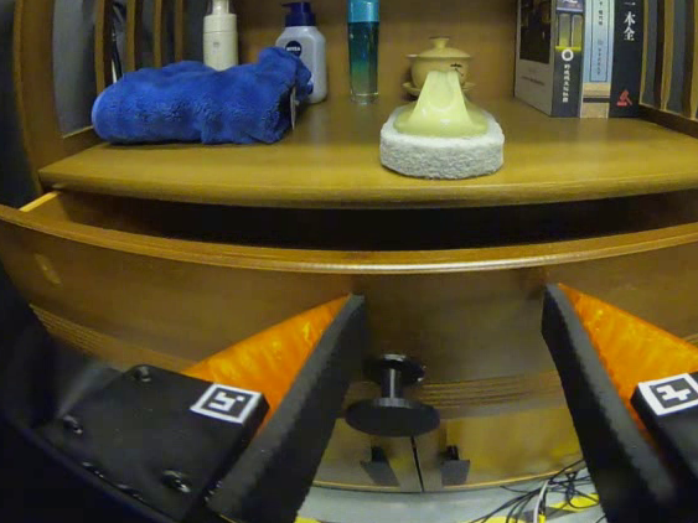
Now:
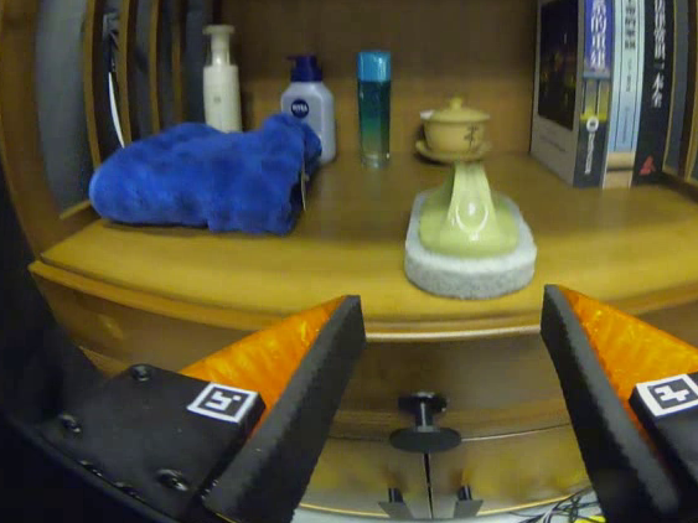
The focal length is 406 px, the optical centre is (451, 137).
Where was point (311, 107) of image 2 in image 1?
[304, 47]
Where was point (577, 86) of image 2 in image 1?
[552, 20]
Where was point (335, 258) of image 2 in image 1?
[318, 156]
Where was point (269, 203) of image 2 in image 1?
[259, 109]
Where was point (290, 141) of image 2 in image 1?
[282, 64]
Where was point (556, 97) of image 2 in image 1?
[534, 36]
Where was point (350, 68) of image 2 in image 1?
[341, 14]
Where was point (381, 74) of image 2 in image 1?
[369, 16]
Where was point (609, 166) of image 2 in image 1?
[585, 96]
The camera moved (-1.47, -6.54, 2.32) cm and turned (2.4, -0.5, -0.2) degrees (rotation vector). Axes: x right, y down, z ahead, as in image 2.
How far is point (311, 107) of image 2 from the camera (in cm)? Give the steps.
In image 1: (304, 47)
Lens distortion: too large to triangulate
Depth by eye: about 44.9 cm
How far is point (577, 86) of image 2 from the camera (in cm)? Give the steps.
In image 1: (552, 20)
Lens distortion: too large to triangulate
Depth by eye: about 39.0 cm
